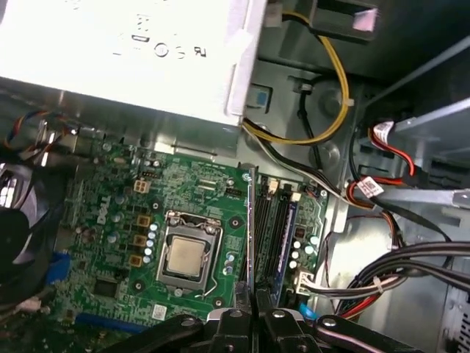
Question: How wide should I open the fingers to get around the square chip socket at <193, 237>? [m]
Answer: 0.050

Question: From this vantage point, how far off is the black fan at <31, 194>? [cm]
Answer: 20.0

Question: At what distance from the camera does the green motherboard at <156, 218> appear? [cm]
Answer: 26.9

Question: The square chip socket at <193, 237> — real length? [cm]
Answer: 7.1

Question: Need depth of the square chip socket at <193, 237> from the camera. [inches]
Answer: 10.4

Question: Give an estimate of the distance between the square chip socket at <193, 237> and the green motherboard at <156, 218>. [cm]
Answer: 3.9

